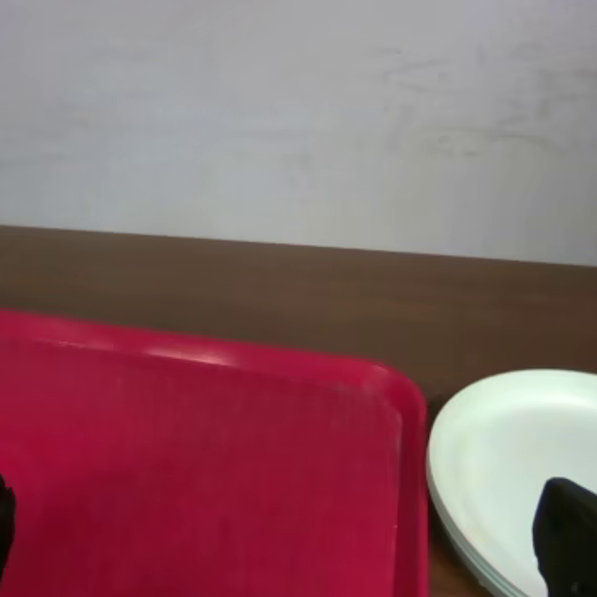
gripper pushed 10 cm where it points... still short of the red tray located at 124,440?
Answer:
Yes
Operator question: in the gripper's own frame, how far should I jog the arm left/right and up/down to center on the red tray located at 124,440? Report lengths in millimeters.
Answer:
Left by 94 mm, down by 153 mm
